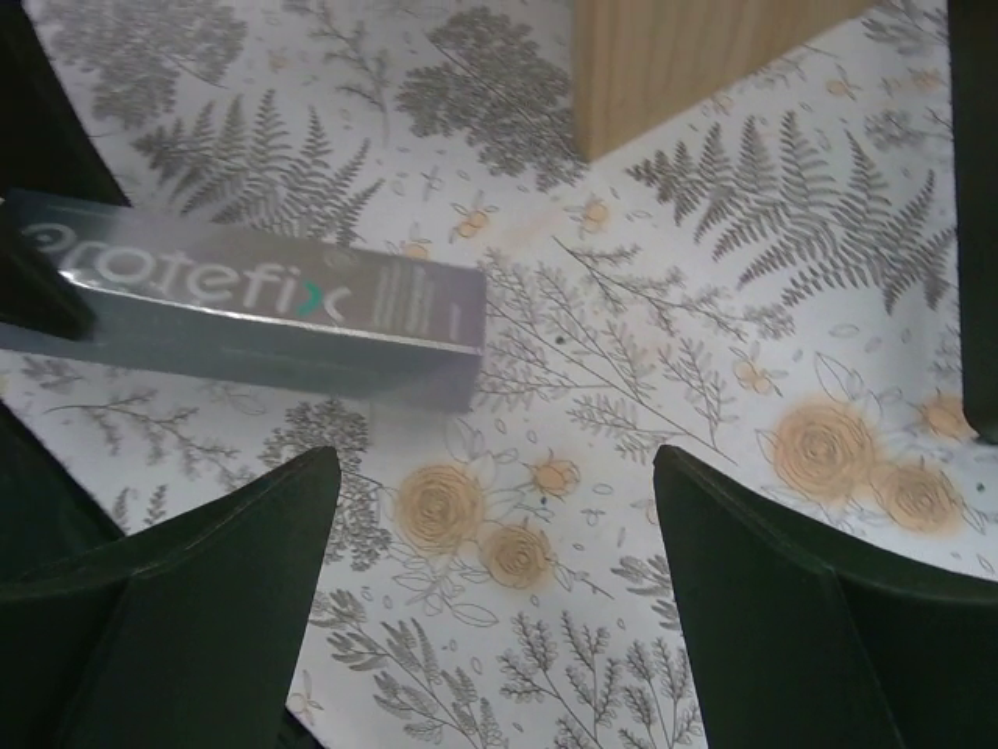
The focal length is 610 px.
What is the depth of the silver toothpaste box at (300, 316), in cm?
19.1
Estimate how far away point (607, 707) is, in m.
0.251
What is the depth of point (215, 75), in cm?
36.2
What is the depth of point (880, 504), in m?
0.257
